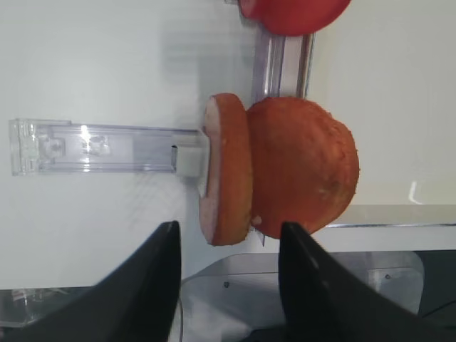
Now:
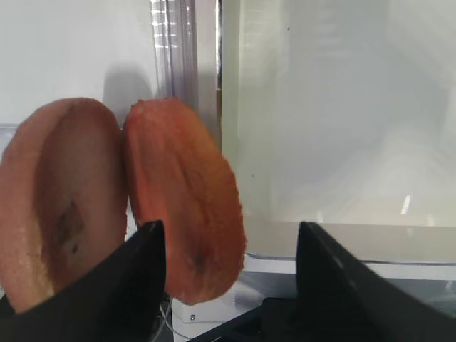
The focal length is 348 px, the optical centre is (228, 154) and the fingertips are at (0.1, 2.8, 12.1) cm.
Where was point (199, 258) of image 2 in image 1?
[335, 182]
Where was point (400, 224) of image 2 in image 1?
[408, 203]
